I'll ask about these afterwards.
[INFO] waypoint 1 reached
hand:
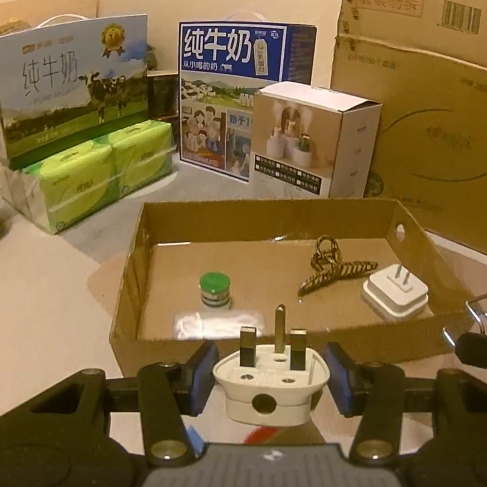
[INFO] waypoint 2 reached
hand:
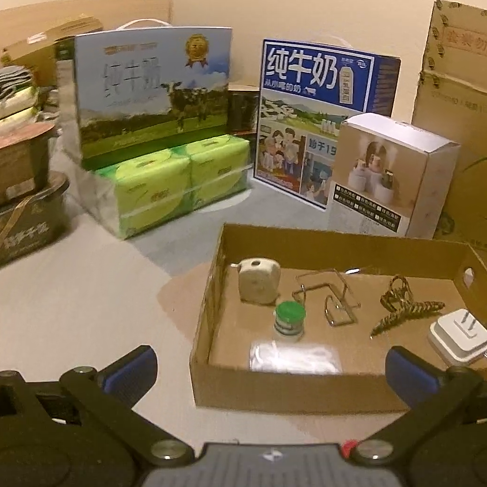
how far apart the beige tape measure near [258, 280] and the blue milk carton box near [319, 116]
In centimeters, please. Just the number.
30.8
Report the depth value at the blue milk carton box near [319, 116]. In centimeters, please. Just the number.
52.4
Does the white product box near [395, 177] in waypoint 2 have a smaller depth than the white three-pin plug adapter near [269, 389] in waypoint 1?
nope
